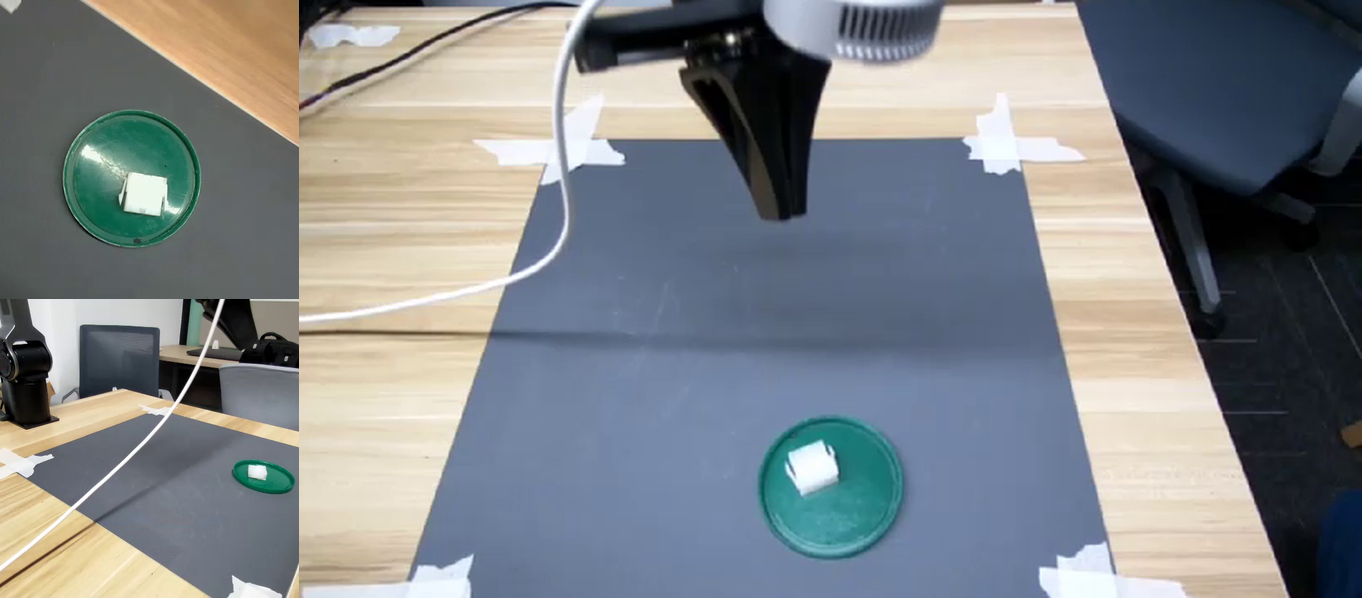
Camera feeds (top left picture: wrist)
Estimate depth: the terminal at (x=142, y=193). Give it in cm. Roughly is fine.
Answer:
28 centimetres
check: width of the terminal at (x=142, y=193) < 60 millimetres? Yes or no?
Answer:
yes
